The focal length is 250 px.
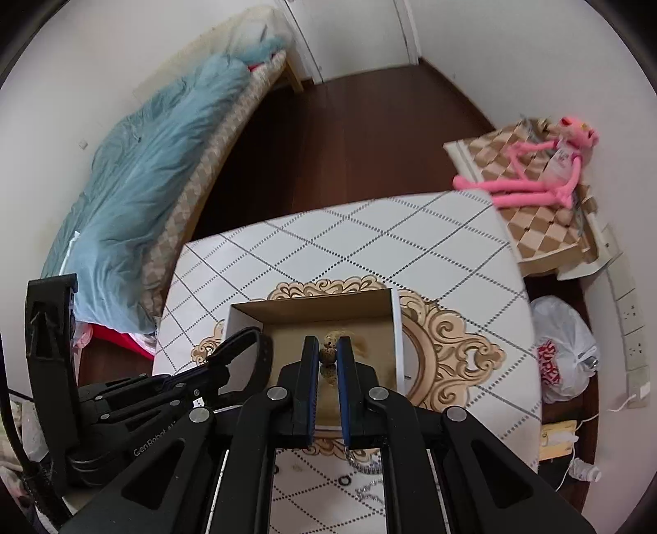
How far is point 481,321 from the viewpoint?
238 millimetres

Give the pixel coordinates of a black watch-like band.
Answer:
[257, 344]

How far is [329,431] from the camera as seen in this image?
0.24 metres

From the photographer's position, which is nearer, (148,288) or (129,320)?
(129,320)

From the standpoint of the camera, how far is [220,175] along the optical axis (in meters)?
1.44

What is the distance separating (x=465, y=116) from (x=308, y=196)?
994 mm

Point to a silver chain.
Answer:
[361, 468]

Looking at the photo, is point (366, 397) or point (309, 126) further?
point (309, 126)

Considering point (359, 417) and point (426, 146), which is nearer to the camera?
point (359, 417)

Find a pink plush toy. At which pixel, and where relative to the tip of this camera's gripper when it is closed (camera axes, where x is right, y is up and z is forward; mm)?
(534,184), offset (559, 294, 345)

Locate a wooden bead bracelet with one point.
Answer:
(329, 354)

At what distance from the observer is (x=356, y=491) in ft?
0.65

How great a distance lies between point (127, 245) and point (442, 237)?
23.34 inches

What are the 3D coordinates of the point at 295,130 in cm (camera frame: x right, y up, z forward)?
(-19.3, 94.2, 139.7)

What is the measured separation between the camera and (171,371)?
344 millimetres

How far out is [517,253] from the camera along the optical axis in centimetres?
46.1

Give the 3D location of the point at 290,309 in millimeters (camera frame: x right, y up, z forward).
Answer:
(-38, -32, 269)

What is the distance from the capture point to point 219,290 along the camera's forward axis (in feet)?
1.25

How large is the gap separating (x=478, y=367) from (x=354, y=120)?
1.46m

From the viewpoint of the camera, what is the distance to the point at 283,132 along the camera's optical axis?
1.43m

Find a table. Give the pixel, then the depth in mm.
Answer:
(370, 238), 330 mm

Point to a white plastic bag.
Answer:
(563,349)

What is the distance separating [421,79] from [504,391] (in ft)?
6.62
